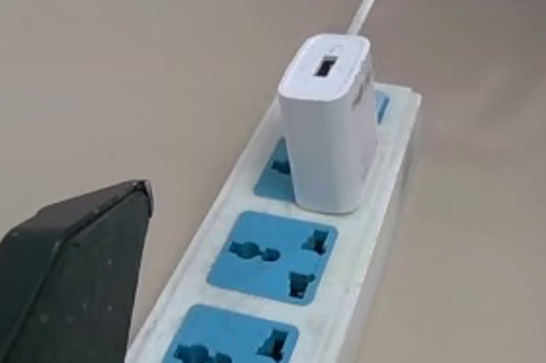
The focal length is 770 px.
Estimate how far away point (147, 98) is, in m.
0.35
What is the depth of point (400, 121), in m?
0.29
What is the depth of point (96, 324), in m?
0.08
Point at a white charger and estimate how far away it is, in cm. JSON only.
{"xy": [330, 123], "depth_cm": 23.1}
